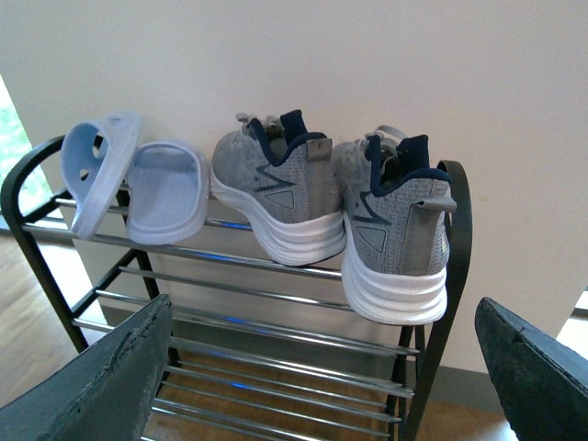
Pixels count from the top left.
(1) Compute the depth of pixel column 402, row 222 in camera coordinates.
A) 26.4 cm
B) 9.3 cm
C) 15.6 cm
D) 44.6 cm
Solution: A
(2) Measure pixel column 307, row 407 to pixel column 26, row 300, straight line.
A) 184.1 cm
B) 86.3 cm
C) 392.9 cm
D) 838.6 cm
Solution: B
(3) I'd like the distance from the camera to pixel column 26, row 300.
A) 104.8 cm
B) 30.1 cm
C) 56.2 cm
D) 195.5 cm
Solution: A
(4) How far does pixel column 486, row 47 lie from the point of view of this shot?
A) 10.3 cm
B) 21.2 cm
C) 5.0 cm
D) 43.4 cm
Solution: D
